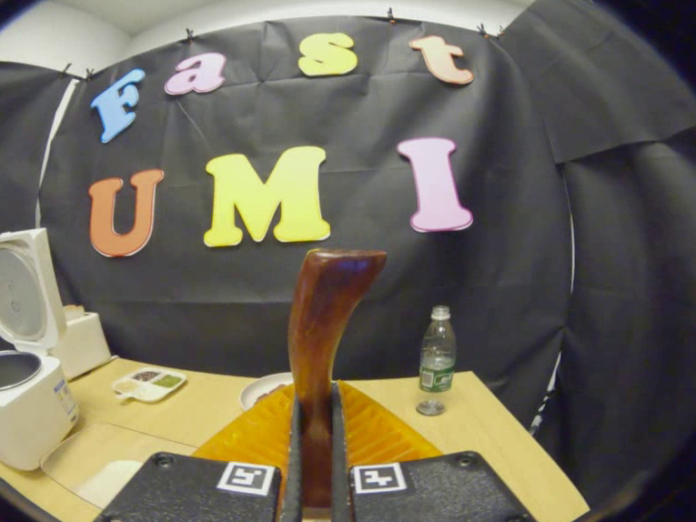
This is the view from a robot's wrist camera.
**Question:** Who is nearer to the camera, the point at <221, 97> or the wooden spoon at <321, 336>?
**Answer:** the wooden spoon at <321, 336>

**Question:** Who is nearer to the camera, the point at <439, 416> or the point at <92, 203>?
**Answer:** the point at <439, 416>

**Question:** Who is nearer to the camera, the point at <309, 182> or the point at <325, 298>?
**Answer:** the point at <325, 298>

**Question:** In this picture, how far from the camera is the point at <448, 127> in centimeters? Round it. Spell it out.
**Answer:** seventy-three centimetres

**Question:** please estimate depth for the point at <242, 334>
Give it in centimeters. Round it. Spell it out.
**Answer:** seventy-two centimetres

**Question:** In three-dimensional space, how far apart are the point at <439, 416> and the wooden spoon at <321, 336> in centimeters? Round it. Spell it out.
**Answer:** forty-eight centimetres

